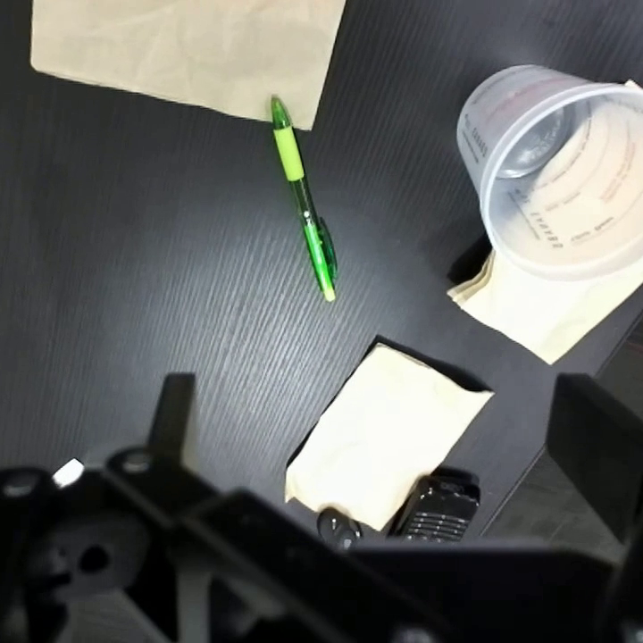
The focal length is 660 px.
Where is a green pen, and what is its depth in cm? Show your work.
Location: (320, 248)
Edges: (275, 97), (335, 299)
Size in the image = √((335 − 275)² + (299 − 97)²) = 211 px
Actual size ≈ 14.0 cm
Distance = focal length × actual size / size in the image = 660 × 14.0 / 211 = 43.8 cm
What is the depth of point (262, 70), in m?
0.378
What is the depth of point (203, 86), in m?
0.384
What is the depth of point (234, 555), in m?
0.086
